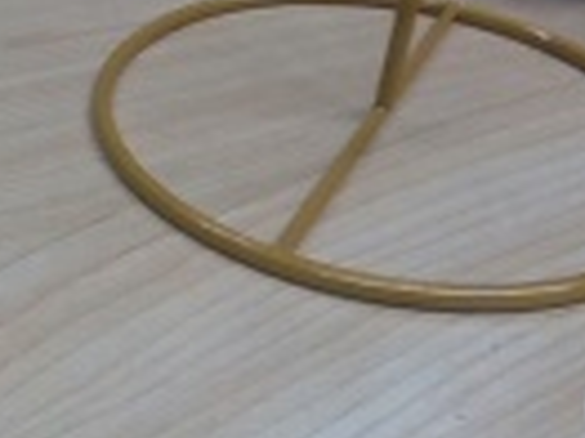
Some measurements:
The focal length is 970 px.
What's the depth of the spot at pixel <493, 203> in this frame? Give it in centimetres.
~25.7 centimetres
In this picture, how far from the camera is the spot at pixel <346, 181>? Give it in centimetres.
~25.5 centimetres
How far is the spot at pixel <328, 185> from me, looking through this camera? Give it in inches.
~9.9 inches
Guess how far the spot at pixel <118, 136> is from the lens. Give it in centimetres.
~25.2 centimetres
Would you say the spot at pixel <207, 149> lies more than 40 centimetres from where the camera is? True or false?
false
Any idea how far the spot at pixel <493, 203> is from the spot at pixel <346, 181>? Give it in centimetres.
~3.6 centimetres
